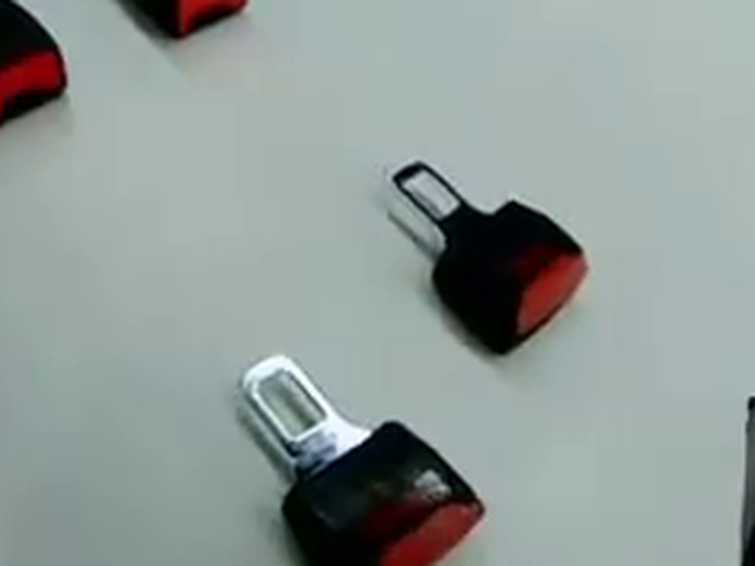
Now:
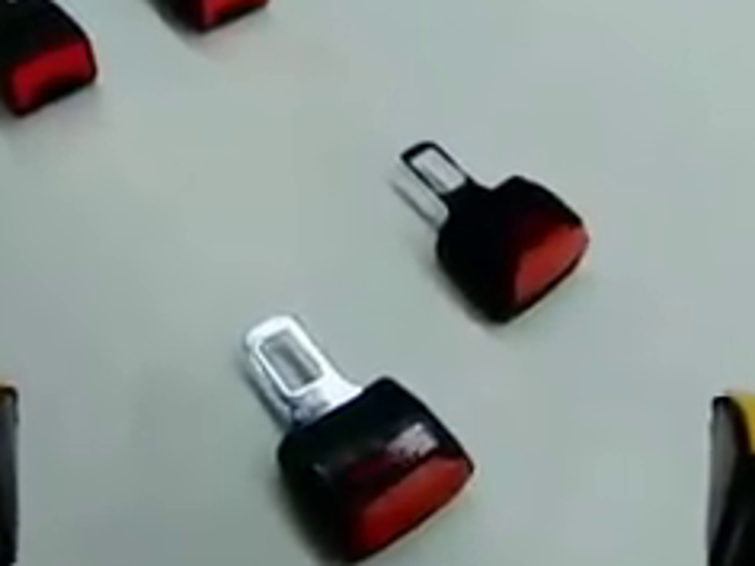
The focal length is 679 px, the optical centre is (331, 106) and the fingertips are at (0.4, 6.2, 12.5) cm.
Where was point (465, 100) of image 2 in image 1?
[452, 116]
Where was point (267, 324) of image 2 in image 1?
[262, 364]
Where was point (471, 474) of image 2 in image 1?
[482, 517]
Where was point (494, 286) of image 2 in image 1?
[495, 318]
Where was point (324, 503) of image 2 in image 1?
[333, 552]
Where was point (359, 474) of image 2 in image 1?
[371, 524]
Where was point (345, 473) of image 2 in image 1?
[356, 522]
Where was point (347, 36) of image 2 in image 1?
[327, 45]
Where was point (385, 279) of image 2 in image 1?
[380, 311]
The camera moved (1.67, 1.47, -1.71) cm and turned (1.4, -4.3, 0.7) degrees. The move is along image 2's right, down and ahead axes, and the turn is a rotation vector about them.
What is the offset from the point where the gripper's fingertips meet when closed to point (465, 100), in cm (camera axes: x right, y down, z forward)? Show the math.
In image 1: (452, 116)
Lens distortion: small
With the camera's turn undone = (452, 116) rotated by (-1.4, 4.3, -0.7) degrees = (506, 131)
Parallax in x = 506 - 465 = 41 px
Pixels from centre = 506 - 331 = 175 px
Depth = (focal length * move right - pixels from centre * move ahead) / parallax = (679 * 1.67 - 175 * (-1.71)) / 41 = (1133.93 - (-299.25)) / 41 = 1433.18 / 41 = 35.0 cm
Right of the camera = (x - centre x) * depth / focal length = (465 - 331) * 35.0 / 679 = 6.9 cm
Down from the camera = (y - centre y) * depth / focal length = (100 - 106) * 35.0 / 679 = -0.3 cm
Offset = (right, down, depth) - fingertips = (6.9, -0.3, 35.0) - (0.4, 6.2, 12.5) = (6.5, -6.5, 22.5) cm
Between the fingers? no
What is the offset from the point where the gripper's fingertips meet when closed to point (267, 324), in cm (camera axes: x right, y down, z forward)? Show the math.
In image 1: (262, 364)
Lens distortion: too large to triangulate
Depth: about 24.1 cm
Right of the camera: about -2.4 cm
Down from the camera: about 8.0 cm
Offset = (right, down, depth) - fingertips = (-2.4, 8.0, 24.1) - (0.4, 6.2, 12.5) = (-2.8, 1.8, 11.6) cm
Between the fingers? no
